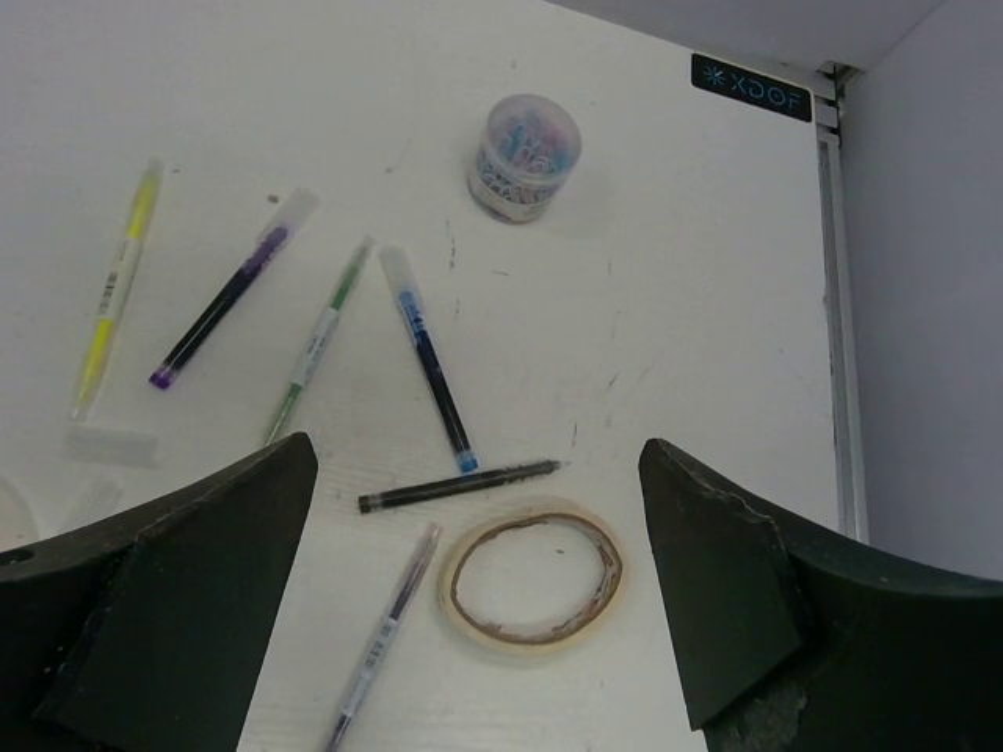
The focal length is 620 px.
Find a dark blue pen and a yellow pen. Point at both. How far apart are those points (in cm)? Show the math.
Dark blue pen: pixel (395, 262), depth ≈ 37.2 cm
Yellow pen: pixel (127, 259), depth ≈ 33.5 cm
Difference in the image plane ≈ 14.2 cm
Depth difference = 37.2 - 33.5 = 3.7 cm
Distance = √(difference in the image plane² + depth difference²) = √(14.2² + 3.7²) = 14.7 cm
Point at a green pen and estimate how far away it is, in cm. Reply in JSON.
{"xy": [325, 328], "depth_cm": 34.3}
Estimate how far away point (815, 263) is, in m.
0.456
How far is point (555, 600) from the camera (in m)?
0.341
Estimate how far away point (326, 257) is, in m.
0.363
